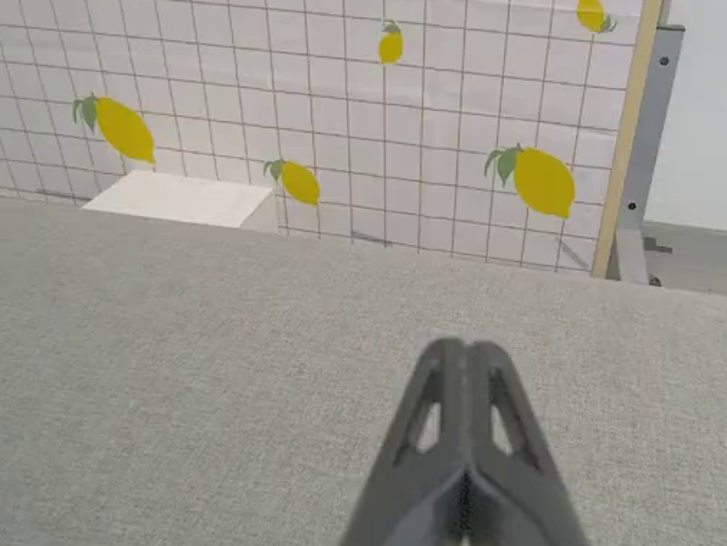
**Question:** Quick sanity check: pixel [104, 396] more than 7 in out from the camera? (Y/N)
**Answer:** Y

**Question:** Looking at this photo, what's the depth of pixel [52, 81] (inches)?
**Answer:** 40.8

**Question:** What distance separates pixel [562, 370] from the camera (inches)?
**Answer:** 13.2

**Question:** i need the depth for pixel [32, 103]
[inches]
**Answer:** 42.0

**Question:** Can you see whether pixel [504, 222] or pixel [87, 159] is farther from the camera?
**Answer:** pixel [87, 159]

**Question:** Estimate, in the real 3D scene, the distance from pixel [143, 97] to pixel [104, 396]. [inches]
**Answer:** 30.2

**Question:** Report the depth value at pixel [143, 97]. [inches]
**Answer:** 39.7

